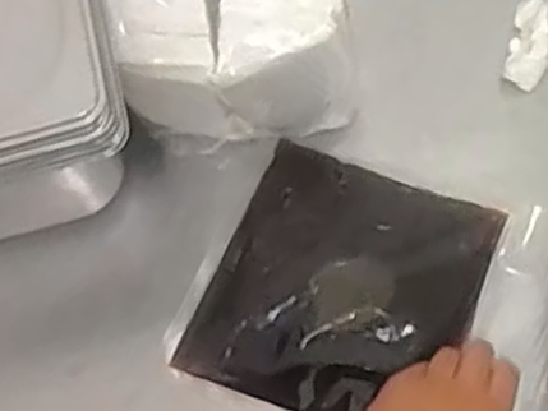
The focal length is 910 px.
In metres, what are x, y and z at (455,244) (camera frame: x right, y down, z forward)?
(0.117, 0.025, 0.580)

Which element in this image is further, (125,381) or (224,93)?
(125,381)

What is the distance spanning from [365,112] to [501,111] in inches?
3.82

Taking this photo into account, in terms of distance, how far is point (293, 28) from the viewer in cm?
51.8

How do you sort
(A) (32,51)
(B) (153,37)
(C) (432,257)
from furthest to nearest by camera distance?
(A) (32,51), (C) (432,257), (B) (153,37)

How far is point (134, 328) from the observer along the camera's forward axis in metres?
0.603

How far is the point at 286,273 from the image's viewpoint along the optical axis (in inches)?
23.11

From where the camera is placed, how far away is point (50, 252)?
0.632 m

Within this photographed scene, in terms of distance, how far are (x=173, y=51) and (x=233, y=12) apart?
0.137 feet

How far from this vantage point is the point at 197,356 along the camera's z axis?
590mm

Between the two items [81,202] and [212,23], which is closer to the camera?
[212,23]

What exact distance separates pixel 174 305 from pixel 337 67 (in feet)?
0.625

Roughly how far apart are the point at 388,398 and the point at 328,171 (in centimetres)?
16.1

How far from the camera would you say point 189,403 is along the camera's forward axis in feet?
1.955

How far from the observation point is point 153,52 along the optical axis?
0.524 meters

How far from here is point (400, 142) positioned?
0.638 metres

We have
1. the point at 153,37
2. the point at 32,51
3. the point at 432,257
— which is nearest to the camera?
the point at 153,37

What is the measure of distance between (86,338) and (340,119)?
0.225 metres

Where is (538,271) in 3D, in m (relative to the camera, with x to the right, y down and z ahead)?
(0.172, 0.043, 0.583)

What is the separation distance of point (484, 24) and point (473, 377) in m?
0.281

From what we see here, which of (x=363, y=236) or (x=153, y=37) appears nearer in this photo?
(x=153, y=37)

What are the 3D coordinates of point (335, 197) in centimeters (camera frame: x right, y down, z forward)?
(4.0, -0.5, 59.3)

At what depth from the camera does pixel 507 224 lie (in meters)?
0.596
